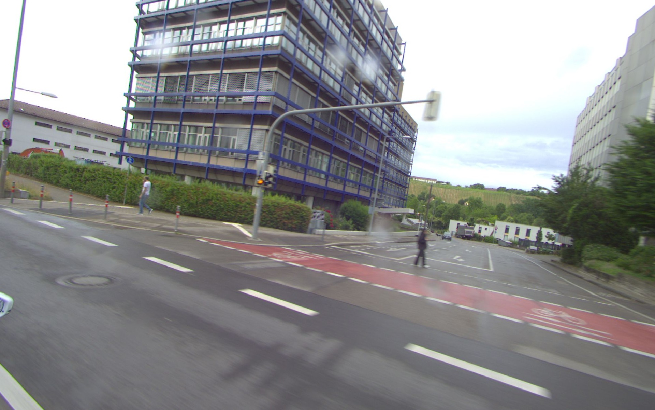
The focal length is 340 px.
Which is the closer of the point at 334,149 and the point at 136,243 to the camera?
the point at 136,243

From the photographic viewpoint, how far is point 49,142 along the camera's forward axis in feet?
235

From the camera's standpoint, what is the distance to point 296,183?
2681 centimetres

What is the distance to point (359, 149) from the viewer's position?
118 ft

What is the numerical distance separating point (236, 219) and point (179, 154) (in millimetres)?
11788

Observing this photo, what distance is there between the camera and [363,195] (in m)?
39.3

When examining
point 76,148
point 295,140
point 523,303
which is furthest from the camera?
point 76,148

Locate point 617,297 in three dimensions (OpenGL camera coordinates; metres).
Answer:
(11.85, -3.30, -13.82)

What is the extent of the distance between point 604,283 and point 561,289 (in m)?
7.17

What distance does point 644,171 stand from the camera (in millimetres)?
14069

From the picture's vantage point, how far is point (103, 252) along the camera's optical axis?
7299 millimetres

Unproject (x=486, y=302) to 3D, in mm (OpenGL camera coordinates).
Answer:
(3766, -2033, -8036)

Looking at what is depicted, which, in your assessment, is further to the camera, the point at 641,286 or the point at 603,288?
the point at 603,288

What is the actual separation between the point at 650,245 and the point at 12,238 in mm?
32429

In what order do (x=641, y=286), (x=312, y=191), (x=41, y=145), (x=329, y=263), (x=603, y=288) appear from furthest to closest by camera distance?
(x=41, y=145)
(x=312, y=191)
(x=603, y=288)
(x=641, y=286)
(x=329, y=263)

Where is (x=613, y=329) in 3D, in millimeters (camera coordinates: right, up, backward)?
(6128, -2386, -7243)

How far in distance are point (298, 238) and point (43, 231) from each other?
32.6ft

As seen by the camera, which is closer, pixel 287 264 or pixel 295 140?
pixel 287 264

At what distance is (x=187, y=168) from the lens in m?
26.5

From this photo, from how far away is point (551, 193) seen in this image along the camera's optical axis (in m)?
33.0

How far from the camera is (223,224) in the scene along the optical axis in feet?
55.1

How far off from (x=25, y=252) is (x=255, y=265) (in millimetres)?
4504

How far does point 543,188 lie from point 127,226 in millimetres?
35456
